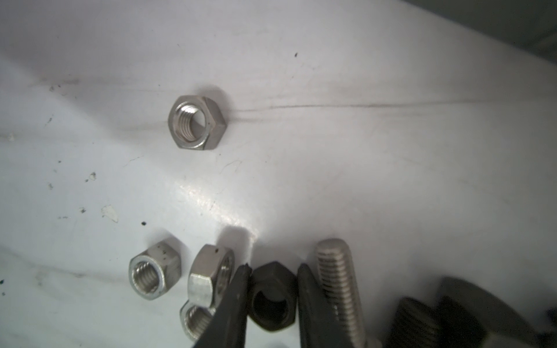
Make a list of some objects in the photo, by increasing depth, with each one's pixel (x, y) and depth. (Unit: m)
black hex bolt: [415, 324], 0.075 m
silver threaded bolt: [336, 271], 0.082 m
silver hex nut: [211, 271], 0.086 m
silver hex nut: [186, 133], 0.096 m
silver hex nut: [153, 272], 0.107 m

